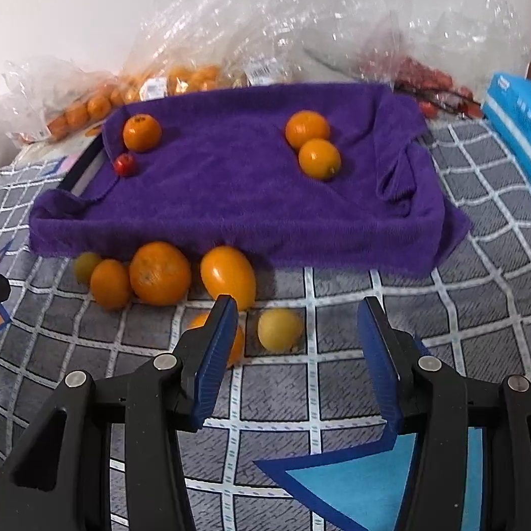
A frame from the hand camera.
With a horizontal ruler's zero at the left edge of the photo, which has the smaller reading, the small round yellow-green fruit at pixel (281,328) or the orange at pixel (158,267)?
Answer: the orange
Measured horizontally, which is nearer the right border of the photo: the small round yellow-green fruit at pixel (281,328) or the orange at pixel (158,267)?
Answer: the small round yellow-green fruit
